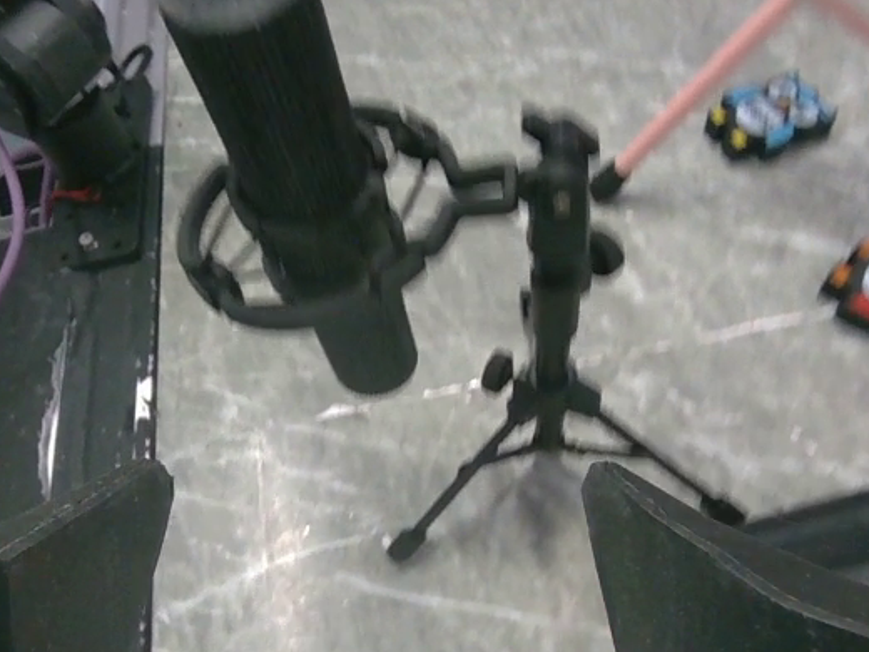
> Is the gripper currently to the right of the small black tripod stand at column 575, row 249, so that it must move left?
nope
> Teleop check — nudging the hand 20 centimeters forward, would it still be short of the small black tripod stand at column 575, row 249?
nope
